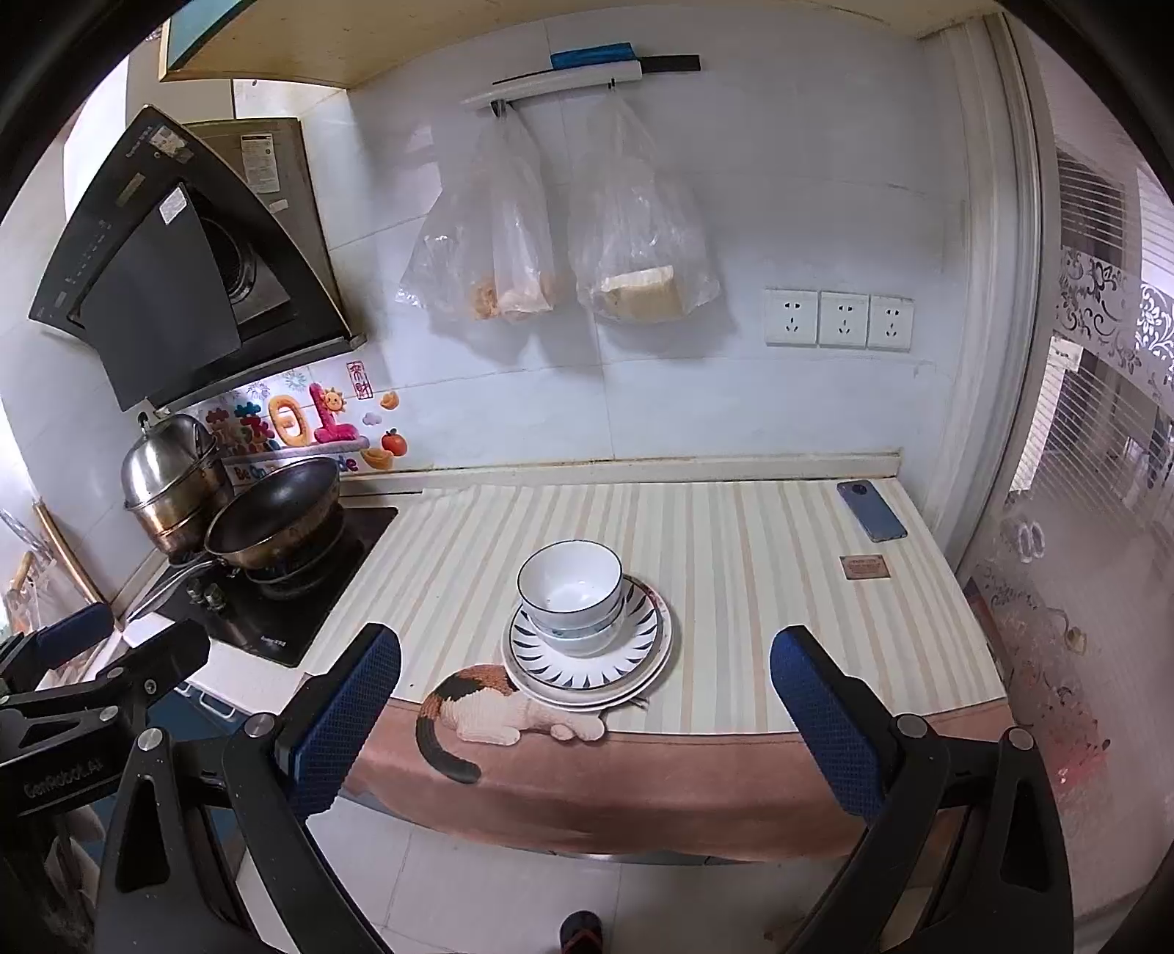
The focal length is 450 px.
**Question:** Considering only width, is the plain white bowl near (569, 584) narrow enough to pass between fingers opened to 0.046 m? Yes or no?
**Answer:** no

**Question:** For a robot that picked up the printed cat, which way would it carry it to reach the striped cloth near (743, 561), left or right in the frame?
**Answer:** right

**Question:** In terms of the image's left and right, which way does the printed cat go to reach the small brown card?
**Answer:** right

**Question:** To get the plain white bowl near (569, 584) over to the phone, would it have to go right or left in the image?
**Answer:** right

**Question:** To get to the printed cat, does the phone need to travel up or down in the frame?
**Answer:** down

